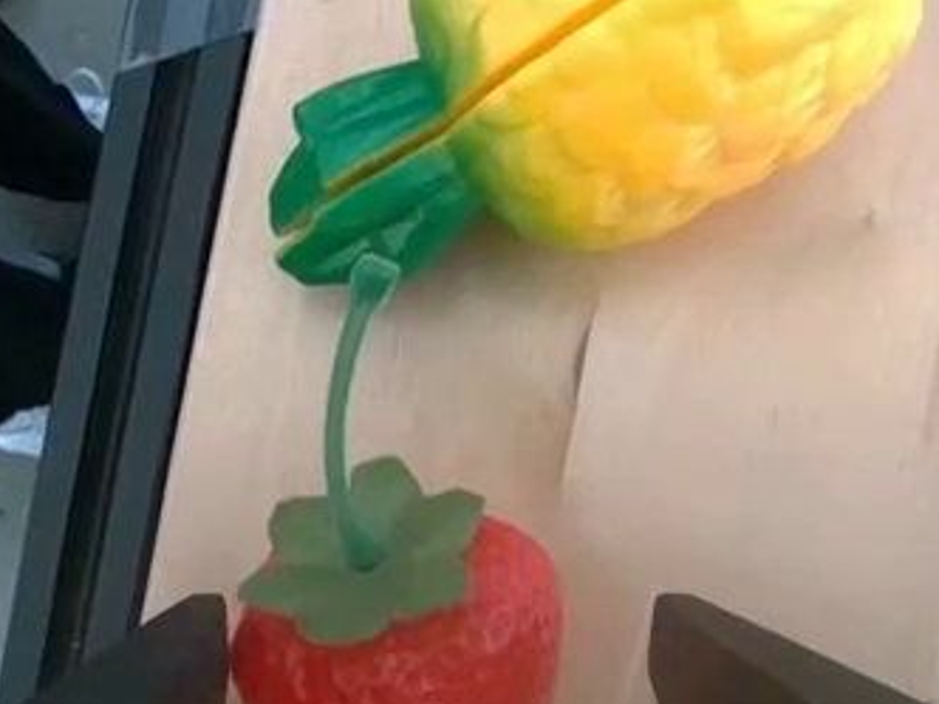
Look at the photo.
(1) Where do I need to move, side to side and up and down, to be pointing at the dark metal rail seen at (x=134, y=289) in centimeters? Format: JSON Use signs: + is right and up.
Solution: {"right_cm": -4.6, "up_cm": 3.2}
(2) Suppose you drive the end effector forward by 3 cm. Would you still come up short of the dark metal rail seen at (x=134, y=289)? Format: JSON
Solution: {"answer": true}
